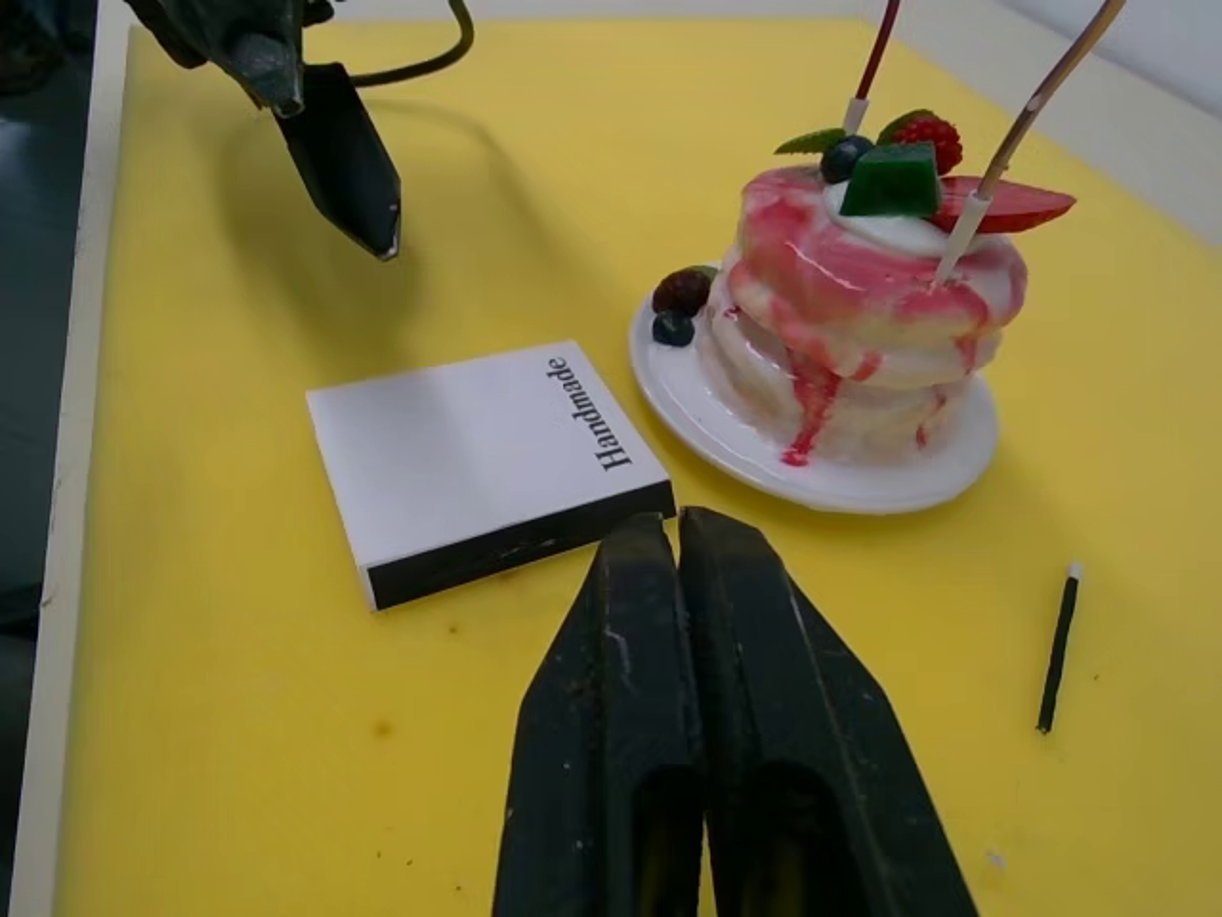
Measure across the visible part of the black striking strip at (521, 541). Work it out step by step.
Actual size ≈ 8.4 cm
Edges: (373, 589), (672, 494)
Size in pixels = √((672 - 373)² + (589 - 494)²) = 314 px
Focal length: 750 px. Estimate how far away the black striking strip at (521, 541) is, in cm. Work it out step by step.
Depth = focal length × actual size / size in pixels = 750 × 8.4 / 314 = 20.1 cm
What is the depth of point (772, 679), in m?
0.064
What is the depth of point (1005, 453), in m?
0.256
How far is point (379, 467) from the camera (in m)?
0.200
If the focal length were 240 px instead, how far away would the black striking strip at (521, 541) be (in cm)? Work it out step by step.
Depth = focal length × actual size / size in pixels = 240 × 8.4 / 314 = 6.4 cm
